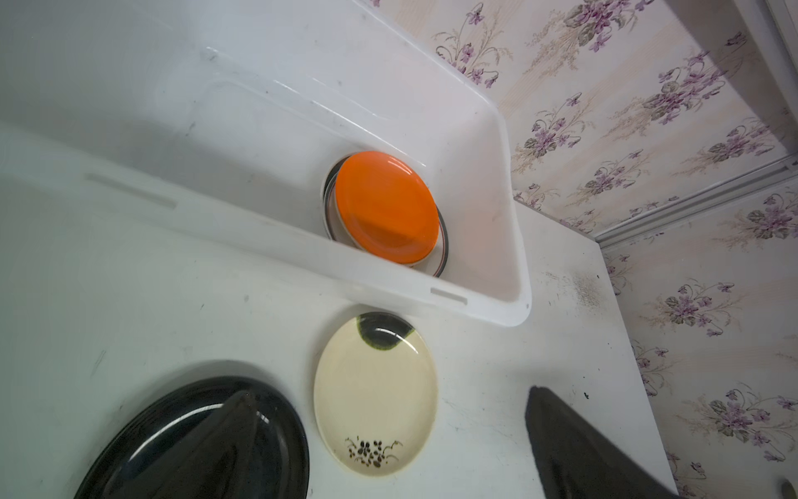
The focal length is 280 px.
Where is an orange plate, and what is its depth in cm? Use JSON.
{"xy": [383, 198], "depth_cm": 37.9}
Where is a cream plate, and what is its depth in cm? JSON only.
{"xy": [375, 390], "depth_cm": 31.3}
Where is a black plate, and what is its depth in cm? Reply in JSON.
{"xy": [170, 418], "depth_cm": 21.2}
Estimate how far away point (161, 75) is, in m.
0.309
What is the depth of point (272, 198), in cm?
33.4
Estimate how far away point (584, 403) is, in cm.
49.5
